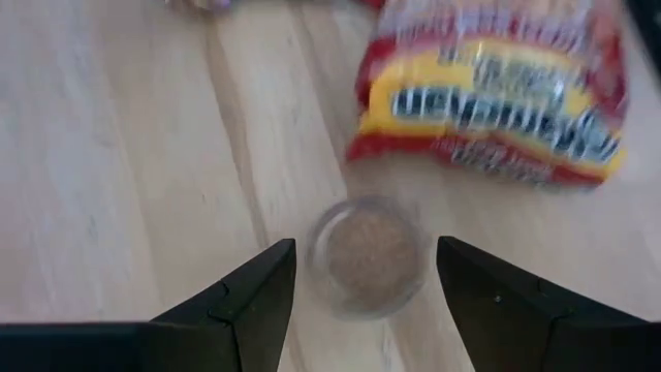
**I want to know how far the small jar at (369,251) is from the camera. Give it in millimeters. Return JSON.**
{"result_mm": 158}

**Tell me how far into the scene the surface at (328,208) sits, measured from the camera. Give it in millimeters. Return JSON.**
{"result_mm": 159}

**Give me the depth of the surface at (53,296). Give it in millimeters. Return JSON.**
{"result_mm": 145}

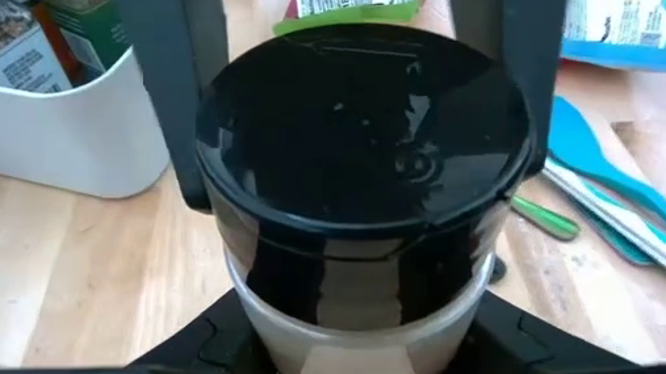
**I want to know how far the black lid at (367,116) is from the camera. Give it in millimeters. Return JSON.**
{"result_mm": 57}

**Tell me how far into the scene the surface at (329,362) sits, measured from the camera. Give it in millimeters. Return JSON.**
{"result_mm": 62}

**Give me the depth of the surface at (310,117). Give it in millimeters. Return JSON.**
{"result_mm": 57}

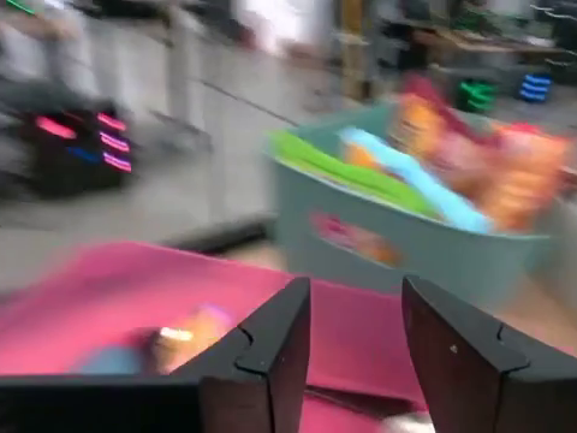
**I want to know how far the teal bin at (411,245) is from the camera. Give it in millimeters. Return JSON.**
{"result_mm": 189}

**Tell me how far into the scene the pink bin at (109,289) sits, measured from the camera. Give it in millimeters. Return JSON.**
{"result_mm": 237}

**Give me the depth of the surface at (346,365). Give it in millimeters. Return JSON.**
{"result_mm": 232}

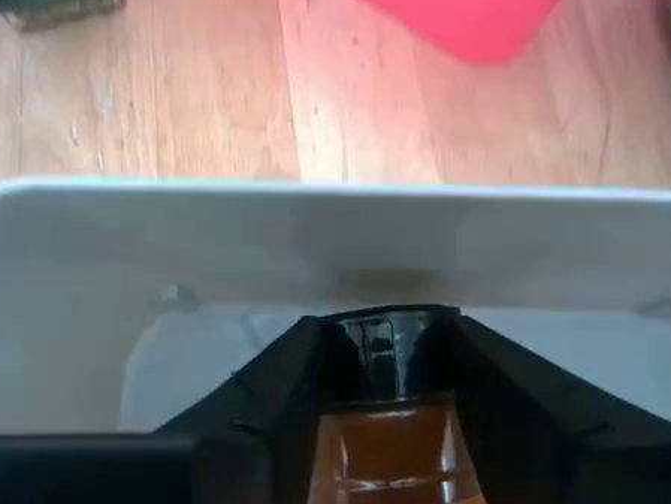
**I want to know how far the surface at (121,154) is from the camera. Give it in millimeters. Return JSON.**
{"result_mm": 153}

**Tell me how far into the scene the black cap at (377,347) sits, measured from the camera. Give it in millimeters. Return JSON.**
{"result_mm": 89}

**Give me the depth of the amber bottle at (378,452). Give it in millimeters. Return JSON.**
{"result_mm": 86}

